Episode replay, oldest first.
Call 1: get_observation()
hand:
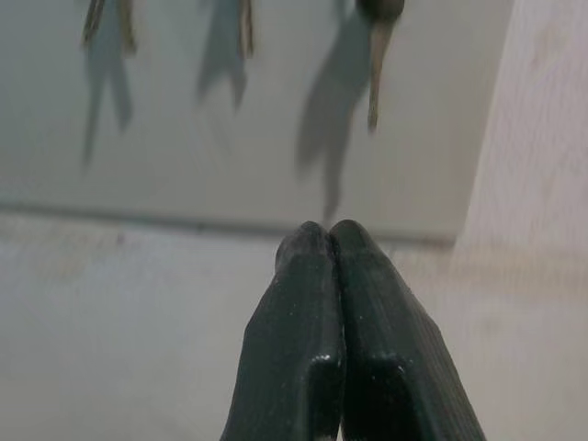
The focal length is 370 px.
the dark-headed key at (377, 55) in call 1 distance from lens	18cm.
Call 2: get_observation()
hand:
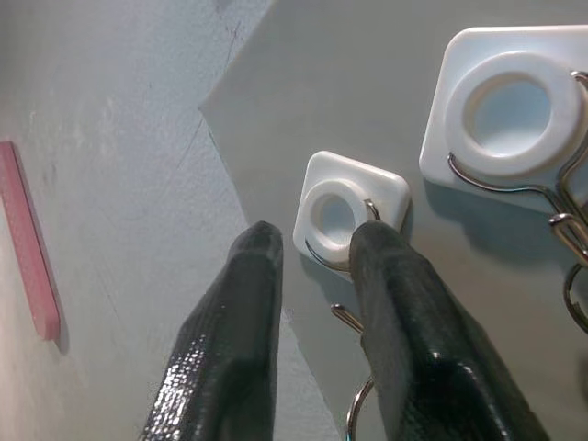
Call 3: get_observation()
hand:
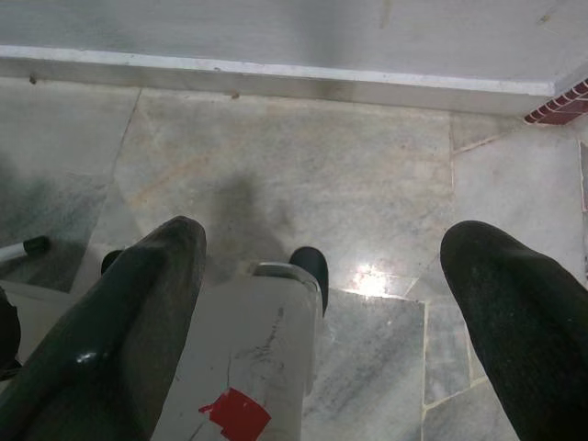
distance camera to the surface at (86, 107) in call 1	21cm.
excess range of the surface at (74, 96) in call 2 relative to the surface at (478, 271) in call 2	22cm.
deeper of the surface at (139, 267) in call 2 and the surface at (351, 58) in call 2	The surface at (139, 267) in call 2.
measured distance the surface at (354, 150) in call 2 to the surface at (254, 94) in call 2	6cm.
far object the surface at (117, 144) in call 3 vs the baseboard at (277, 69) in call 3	The surface at (117, 144) in call 3.
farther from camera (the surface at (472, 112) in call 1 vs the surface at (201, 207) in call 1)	The surface at (201, 207) in call 1.
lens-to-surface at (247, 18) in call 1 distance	18cm.
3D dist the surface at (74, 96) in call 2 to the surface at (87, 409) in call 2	32cm.
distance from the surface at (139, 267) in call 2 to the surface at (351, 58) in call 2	21cm.
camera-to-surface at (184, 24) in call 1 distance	19cm.
